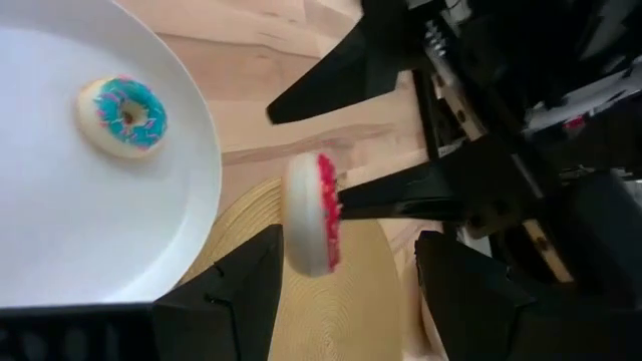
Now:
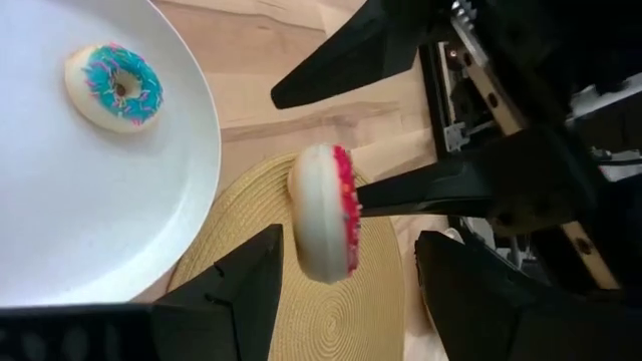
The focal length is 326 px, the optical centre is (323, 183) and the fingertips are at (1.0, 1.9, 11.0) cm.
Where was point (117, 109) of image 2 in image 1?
[125, 137]
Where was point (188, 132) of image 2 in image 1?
[190, 156]
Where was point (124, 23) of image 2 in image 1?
[134, 57]
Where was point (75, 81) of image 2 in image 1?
[87, 112]
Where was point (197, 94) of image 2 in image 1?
[199, 120]
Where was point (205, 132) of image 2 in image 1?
[206, 155]
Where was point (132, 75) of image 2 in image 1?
[140, 105]
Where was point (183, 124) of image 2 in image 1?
[185, 149]
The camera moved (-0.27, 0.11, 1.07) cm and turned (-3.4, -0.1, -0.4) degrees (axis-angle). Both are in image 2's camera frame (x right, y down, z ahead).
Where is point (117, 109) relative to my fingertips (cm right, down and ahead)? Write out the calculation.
Match in image 1: (125, 137)
Lens distortion: small
Without the rotation = (125, 137) rotated by (3.4, 0.1, 0.4) degrees = (124, 116)
Shift in x = 124 - 117 = 7 px, too small to triangulate
Depth by eye ≈ 17.8 cm
Right of the camera ≈ -11.4 cm
Down from the camera ≈ -4.1 cm
From the fingertips = (right, down, depth) - fingertips = (-11.4, -4.1, 17.8) - (1.0, 1.9, 11.0) = (-12.4, -6.0, 6.8) cm
Is that point where the fingertips would close? no
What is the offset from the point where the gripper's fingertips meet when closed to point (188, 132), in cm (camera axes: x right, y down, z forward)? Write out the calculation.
Match in image 1: (190, 156)
Lens distortion: small
Without the rotation = (190, 156) rotated by (3.4, 0.1, 0.4) degrees = (190, 135)
Shift in y = 135 - 132 = 3 px, too small to triangulate
Depth by eye ≈ 22.2 cm
Right of the camera = (x - centre x) × depth / focal length = (188 - 323) × 22.2 / 326 = -9.2 cm
Down from the camera = (y - centre y) × depth / focal length = (132 - 183) × 22.2 / 326 = -3.5 cm
From the fingertips = (right, down, depth) - fingertips = (-9.2, -3.5, 22.2) - (1.0, 1.9, 11.0) = (-10.2, -5.4, 11.2) cm
Is that point where the fingertips would close? no
